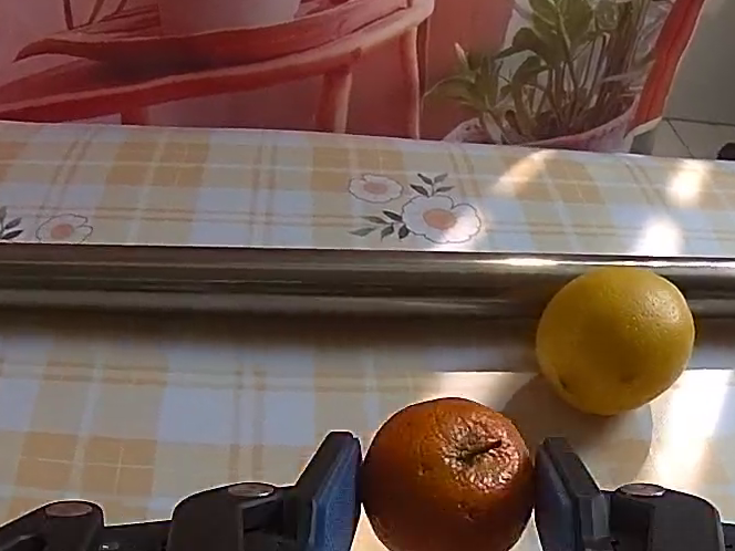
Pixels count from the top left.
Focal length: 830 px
> Compared with 12 cm, is the yellow lemon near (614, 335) wider? (Y/N)
N.
> Right or left? Which way must the yellow lemon be moved for it to appear horizontally centred in the photo?
Left.
